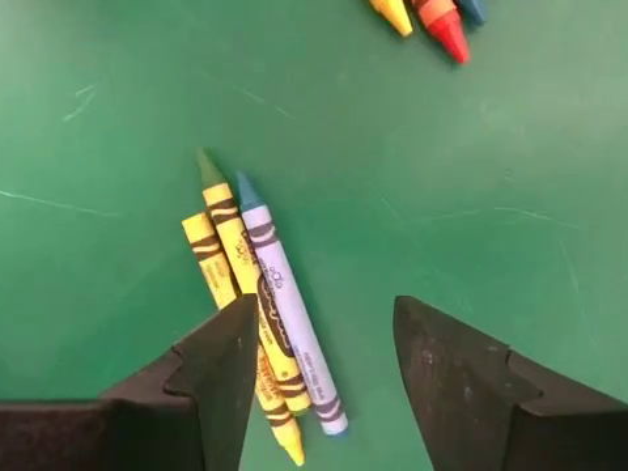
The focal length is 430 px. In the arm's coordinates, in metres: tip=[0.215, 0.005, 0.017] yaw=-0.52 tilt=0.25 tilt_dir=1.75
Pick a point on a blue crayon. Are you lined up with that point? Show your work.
Blue crayon: at (266, 244)
Spot straight below the gripper: (334, 285)
Offset right in the image ~ -0.020 m
Offset up in the image ~ 0.014 m
Image right, in the arm's axes = (cos(yaw), sin(yaw)) = (cos(-0.52), sin(-0.52)) = (0.868, -0.497)
Image up, in the arm's axes = (-sin(yaw), cos(yaw)) = (0.497, 0.868)
Move = offset right * image right + offset up * image up = -0.020 * (0.868, -0.497) + 0.014 * (0.497, 0.868) = (-0.010, 0.022) m
New position = tip + move = (0.215, 0.005) + (-0.010, 0.022) = (0.205, 0.027) m
Distance to move = sqrt((-0.010)**2 + 0.022**2) = 0.024 m
Lined up (within 0.02 m)? 0.024 >= 0.02, so no
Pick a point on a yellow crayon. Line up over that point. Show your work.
Yellow crayon: at (220, 200)
Spot straight below the gripper: (334, 285)
Offset right in the image ~ -0.035 m
Offset up in the image ~ 0.027 m
Image right, in the arm's axes = (cos(yaw), sin(yaw)) = (cos(-0.52), sin(-0.52)) = (0.868, -0.497)
Image up, in the arm's axes = (-sin(yaw), cos(yaw)) = (0.497, 0.868)
Move = offset right * image right + offset up * image up = -0.035 * (0.868, -0.497) + 0.027 * (0.497, 0.868) = (-0.017, 0.041) m
New position = tip + move = (0.215, 0.005) + (-0.017, 0.041) = (0.198, 0.046) m
Distance to move = sqrt((-0.017)**2 + 0.041**2) = 0.044 m
Already lined up (within 0.02 m)? 0.044 >= 0.02, so no
